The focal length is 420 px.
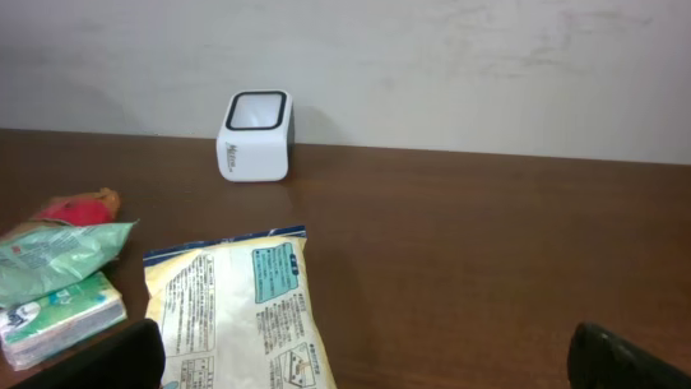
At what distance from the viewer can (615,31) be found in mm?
491

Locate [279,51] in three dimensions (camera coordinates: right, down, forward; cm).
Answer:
(-9.4, -20.6, 59.8)

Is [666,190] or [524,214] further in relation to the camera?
[666,190]

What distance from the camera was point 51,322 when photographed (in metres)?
0.302

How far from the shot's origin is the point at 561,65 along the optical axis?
1.717 ft

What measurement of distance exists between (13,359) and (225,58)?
0.458 metres

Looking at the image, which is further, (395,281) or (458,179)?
(458,179)

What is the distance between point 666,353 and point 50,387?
0.365 m

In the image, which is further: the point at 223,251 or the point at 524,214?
the point at 524,214

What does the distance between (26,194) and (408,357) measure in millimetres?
532

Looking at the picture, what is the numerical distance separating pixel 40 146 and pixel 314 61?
477 mm

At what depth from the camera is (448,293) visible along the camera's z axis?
35.2 centimetres

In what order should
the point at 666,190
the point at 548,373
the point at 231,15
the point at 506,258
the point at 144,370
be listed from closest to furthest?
the point at 144,370 → the point at 548,373 → the point at 506,258 → the point at 666,190 → the point at 231,15

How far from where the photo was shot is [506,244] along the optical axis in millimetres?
410

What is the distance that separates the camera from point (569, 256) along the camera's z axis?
15.27 inches

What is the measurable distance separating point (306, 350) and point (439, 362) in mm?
98

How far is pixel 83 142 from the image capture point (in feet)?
2.302

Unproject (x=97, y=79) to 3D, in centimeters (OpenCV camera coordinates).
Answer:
(-40.5, -18.8, 68.9)

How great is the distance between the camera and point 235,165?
537 mm

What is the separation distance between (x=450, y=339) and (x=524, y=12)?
1.364ft

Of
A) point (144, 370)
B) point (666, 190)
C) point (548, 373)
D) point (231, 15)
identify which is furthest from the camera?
point (231, 15)

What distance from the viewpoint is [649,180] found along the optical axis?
51.4cm

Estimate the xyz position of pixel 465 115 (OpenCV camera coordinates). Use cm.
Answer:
(17.3, -11.3, 58.3)
